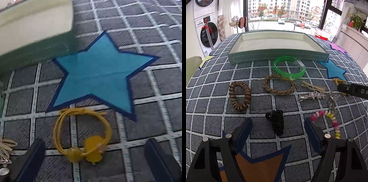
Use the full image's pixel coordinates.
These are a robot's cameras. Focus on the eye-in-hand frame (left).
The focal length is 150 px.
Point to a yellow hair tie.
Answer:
[83, 137]

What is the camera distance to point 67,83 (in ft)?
0.539

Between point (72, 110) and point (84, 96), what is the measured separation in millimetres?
20

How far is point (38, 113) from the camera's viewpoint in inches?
5.88

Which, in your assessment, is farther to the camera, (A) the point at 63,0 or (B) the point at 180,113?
(A) the point at 63,0

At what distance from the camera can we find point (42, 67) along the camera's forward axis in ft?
0.607

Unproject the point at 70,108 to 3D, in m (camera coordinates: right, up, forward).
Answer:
(-0.019, -0.017, 0.144)

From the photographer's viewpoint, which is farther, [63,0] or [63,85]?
[63,0]

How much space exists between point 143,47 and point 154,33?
1.48 inches

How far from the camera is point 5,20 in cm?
29.6

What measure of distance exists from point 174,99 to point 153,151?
71mm

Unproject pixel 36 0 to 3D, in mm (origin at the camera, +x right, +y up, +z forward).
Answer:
(-124, 208, 284)

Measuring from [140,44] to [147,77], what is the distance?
5.4 cm

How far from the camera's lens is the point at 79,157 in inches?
4.48

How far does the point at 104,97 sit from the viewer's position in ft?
0.482

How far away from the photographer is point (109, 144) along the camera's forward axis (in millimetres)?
122

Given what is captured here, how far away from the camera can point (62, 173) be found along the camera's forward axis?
0.370 ft

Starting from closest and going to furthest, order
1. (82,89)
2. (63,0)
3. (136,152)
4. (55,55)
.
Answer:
1. (136,152)
2. (82,89)
3. (55,55)
4. (63,0)
